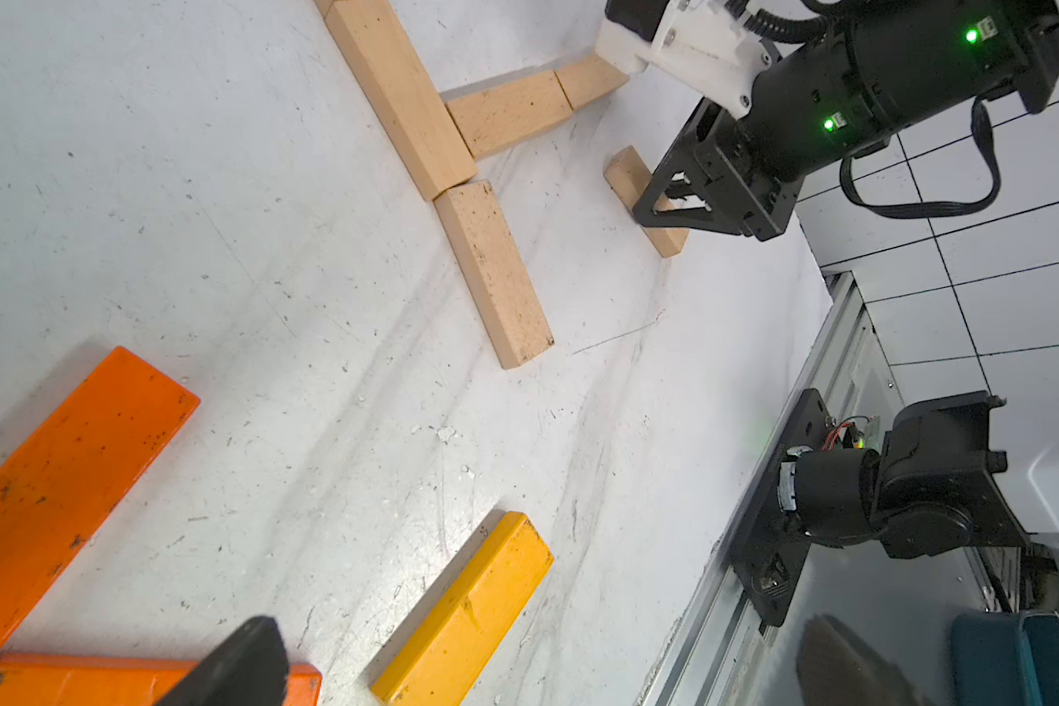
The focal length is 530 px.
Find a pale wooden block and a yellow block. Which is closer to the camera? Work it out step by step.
Pale wooden block: pixel (468, 210), depth ≈ 26.4 cm
Yellow block: pixel (421, 689), depth ≈ 20.6 cm
Compare the depths: 20.6 < 26.4
Closer: yellow block
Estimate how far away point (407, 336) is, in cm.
24.6
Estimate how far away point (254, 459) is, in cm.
19.5
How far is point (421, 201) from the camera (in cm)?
26.4
